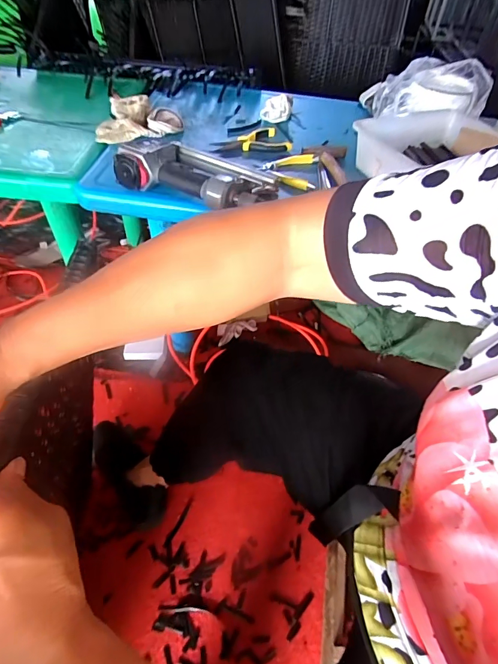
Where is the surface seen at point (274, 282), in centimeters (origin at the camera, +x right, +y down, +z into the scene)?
(1.8, -3.5, 28.0)

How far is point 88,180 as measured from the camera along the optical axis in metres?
0.688

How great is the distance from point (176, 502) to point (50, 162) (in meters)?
0.712

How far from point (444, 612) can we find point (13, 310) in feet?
3.898

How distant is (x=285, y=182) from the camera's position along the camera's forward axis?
0.707m

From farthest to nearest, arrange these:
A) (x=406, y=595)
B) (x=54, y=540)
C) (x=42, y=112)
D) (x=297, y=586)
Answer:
1. (x=42, y=112)
2. (x=297, y=586)
3. (x=406, y=595)
4. (x=54, y=540)

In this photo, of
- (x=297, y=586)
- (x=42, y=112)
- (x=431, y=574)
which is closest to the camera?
(x=431, y=574)

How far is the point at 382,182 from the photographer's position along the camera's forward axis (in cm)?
24.8

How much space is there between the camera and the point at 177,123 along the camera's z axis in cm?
84.2

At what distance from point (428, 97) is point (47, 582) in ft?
3.504

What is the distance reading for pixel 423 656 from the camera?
0.281 meters

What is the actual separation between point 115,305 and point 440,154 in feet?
2.700

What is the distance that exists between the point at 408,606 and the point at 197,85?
3.649ft

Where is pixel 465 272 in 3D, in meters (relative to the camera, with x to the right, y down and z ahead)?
(0.124, -0.034, 0.220)

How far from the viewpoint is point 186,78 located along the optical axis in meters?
0.997

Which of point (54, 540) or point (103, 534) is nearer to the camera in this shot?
point (54, 540)

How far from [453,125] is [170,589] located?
3.564 ft

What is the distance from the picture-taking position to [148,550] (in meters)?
0.746

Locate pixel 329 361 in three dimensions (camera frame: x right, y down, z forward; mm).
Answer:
(109, 41, 521)

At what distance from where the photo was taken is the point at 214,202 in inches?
24.66

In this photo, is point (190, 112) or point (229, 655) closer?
point (229, 655)

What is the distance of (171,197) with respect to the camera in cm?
66.0

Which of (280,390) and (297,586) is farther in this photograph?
(297,586)
